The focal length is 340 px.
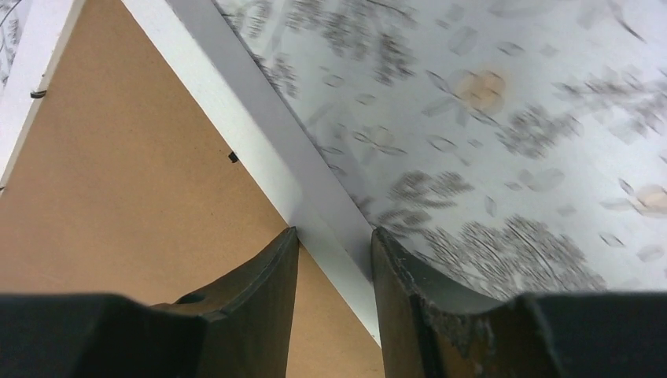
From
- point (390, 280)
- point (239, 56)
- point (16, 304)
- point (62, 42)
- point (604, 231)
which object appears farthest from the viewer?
point (62, 42)

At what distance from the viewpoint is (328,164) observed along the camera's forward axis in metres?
0.15

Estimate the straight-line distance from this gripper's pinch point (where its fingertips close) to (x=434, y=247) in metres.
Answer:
0.04

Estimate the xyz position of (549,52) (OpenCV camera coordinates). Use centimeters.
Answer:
(6.6, -4.4, 10.5)

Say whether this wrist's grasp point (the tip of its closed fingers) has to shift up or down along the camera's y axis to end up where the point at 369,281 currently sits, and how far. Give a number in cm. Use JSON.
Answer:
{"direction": "down", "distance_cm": 2.1}

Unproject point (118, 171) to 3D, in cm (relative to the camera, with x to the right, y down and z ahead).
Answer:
(-12.7, -1.3, 19.5)

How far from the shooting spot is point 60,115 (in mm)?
194

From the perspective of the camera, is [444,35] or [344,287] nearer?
[444,35]

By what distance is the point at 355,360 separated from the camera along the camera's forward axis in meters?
0.18

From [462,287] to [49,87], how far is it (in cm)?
23.4

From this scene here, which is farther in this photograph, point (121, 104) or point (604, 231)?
point (121, 104)

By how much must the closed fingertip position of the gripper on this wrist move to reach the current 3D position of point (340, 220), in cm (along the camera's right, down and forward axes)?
(0.2, -0.6, 0.1)

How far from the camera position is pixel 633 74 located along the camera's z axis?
0.327 ft

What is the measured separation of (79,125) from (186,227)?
85mm

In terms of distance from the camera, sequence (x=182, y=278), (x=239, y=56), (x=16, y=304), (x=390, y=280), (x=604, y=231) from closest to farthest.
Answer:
1. (x=16, y=304)
2. (x=390, y=280)
3. (x=604, y=231)
4. (x=239, y=56)
5. (x=182, y=278)

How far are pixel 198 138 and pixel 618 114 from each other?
0.543 feet

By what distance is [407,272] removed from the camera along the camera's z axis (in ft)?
0.30

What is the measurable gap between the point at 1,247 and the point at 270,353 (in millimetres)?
346

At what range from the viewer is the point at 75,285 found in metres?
0.28

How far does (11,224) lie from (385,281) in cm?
32.0

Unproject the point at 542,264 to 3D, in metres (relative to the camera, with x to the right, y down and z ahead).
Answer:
(0.082, 0.028, 0.135)

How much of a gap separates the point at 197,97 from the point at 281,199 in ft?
0.19

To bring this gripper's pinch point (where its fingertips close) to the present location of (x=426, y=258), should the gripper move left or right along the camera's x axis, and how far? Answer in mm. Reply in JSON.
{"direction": "right", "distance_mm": 42}

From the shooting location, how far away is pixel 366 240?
15.4cm

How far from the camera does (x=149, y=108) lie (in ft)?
0.55

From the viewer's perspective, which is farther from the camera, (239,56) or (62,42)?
(62,42)

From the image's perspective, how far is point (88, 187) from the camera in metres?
0.21
